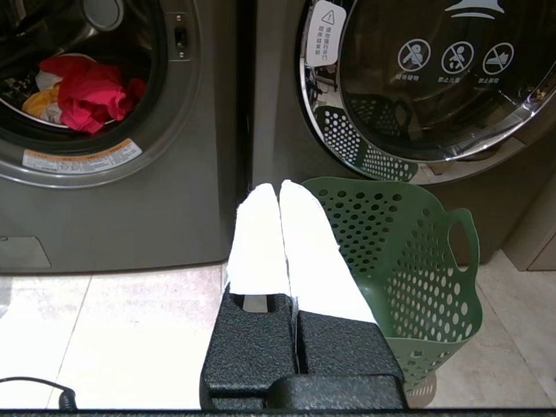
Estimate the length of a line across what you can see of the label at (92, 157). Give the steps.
Physical size ~ 23.2 cm
Edge pixels: (23, 165), (141, 152)
Size in the image = sqrt((141 - 23)**2 + (165 - 152)**2) = 119 px
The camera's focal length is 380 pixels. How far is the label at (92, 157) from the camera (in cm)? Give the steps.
Depth = focal length * physical size / size in the image = 380 * 23.2 / 119 = 74.1 cm
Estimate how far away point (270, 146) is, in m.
0.74
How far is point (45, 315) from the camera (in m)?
0.87
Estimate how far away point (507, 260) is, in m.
1.03
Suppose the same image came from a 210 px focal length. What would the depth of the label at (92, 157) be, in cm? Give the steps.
Depth = focal length * physical size / size in the image = 210 * 23.2 / 119 = 40.9 cm
